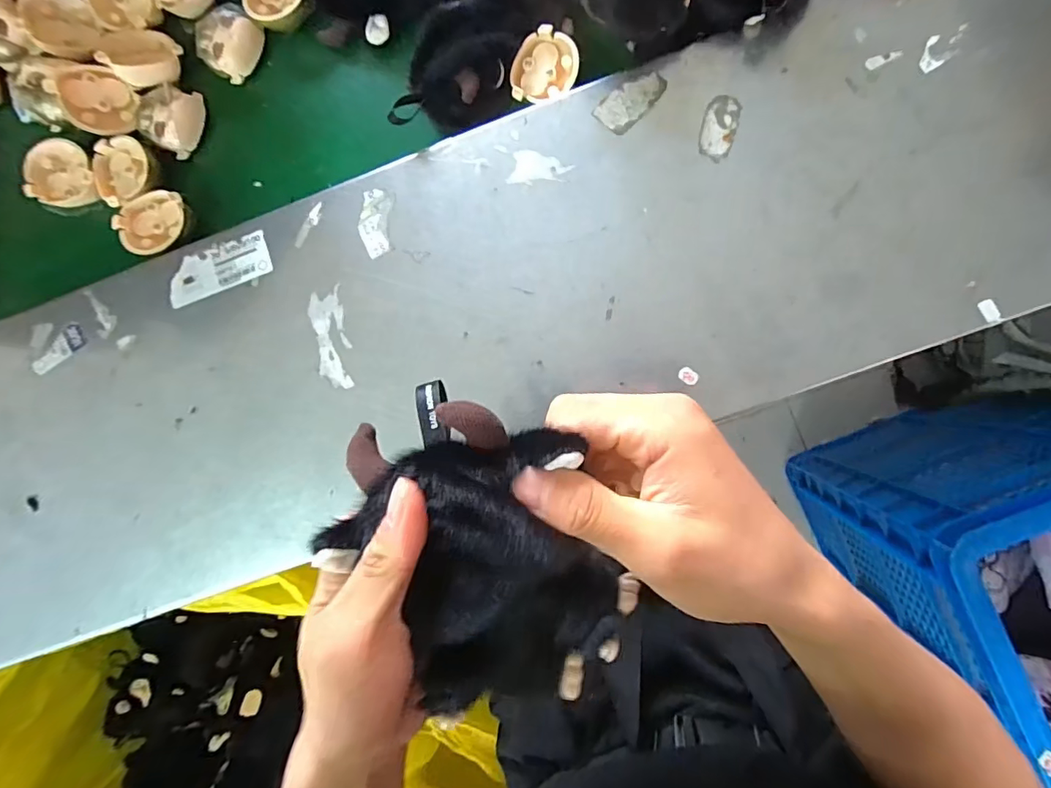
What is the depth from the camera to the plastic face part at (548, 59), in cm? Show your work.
Edges: (543, 25), (543, 102)
Physical size parallel to the image plane ≈ 5.4 cm
Size in the image = 102 − 25 = 77 px
Focal length ≈ 490 px
Distance from the camera = focal length × physical size ÷ size in the image = 490 × 5.4 ÷ 77 = 34.4 cm
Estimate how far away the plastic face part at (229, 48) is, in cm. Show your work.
Edges: (196, 21), (253, 73)
Physical size parallel to the image plane ≈ 5.9 cm
Size in the image = √((253 − 196)² + (73 − 21)²) = 77 px
Distance from the camera = focal length × physical size ÷ size in the image = 490 × 5.9 ÷ 77 = 37.5 cm
